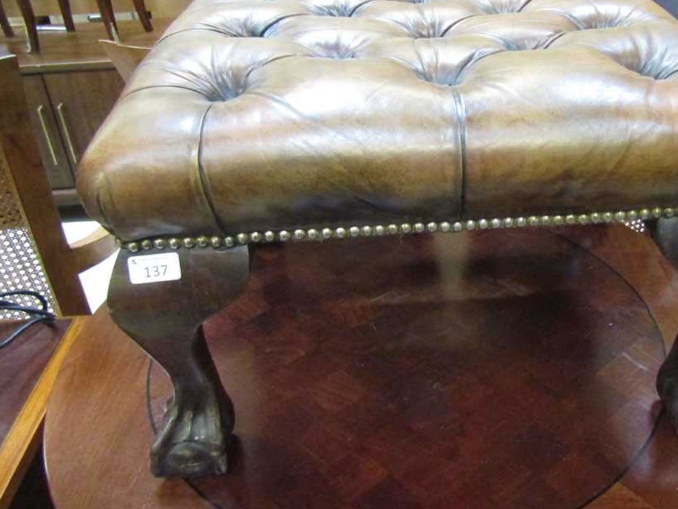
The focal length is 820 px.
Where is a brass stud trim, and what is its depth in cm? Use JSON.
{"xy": [444, 226], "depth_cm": 74.3}
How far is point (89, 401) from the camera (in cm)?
93.3
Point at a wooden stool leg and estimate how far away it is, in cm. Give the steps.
Location: (184, 351)
Opposite edges: (178, 250), (194, 475)
Span in pixels = sqrt((194 - 178)^2 + (475 - 250)^2) = 226 px
True span: about 20.6 cm
Depth = focal length * true span / span in pixels = 820 * 20.6 / 226 = 74.7 cm
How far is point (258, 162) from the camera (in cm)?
68.1
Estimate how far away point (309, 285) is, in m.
1.140
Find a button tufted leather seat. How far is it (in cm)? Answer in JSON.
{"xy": [427, 109], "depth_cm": 70.8}
